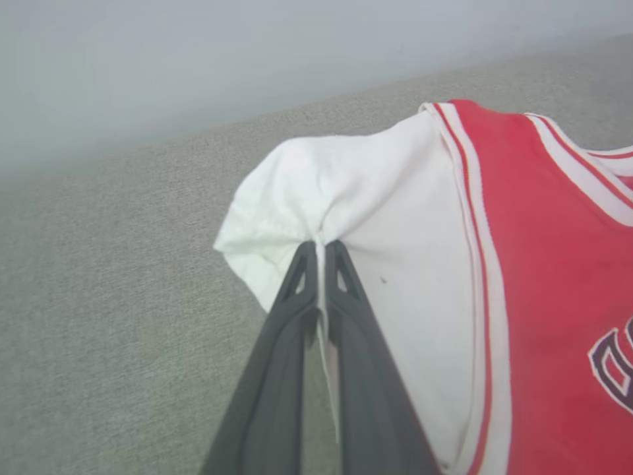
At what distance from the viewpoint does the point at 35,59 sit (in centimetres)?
32.2

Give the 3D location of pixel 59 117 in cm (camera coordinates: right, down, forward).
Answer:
(-29.9, -14.0, 37.8)

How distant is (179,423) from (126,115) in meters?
0.373

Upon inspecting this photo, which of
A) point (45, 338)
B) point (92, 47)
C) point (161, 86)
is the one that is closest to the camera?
point (45, 338)

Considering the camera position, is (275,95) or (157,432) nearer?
(157,432)

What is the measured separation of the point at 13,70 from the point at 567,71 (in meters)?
0.562

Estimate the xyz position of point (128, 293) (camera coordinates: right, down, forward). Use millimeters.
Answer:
(-117, 35, 208)

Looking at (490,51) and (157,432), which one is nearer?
(157,432)

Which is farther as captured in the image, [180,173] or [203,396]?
[180,173]

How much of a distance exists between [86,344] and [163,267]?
5.9 centimetres

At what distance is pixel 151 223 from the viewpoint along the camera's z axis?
236 millimetres

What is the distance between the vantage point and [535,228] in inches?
7.43

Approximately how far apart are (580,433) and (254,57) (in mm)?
436

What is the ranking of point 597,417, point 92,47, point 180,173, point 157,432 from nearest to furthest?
point 597,417, point 157,432, point 180,173, point 92,47

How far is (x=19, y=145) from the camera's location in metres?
0.392

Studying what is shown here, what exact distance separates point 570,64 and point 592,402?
332 millimetres

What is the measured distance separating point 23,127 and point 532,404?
539 millimetres

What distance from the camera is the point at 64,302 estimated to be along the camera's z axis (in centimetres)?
20.9

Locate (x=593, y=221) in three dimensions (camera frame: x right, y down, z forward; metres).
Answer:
(0.174, -0.010, 0.191)

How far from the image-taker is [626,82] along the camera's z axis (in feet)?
0.933

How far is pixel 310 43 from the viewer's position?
0.387 meters

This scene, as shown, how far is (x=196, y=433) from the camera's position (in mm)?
166

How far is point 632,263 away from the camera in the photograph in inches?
6.91
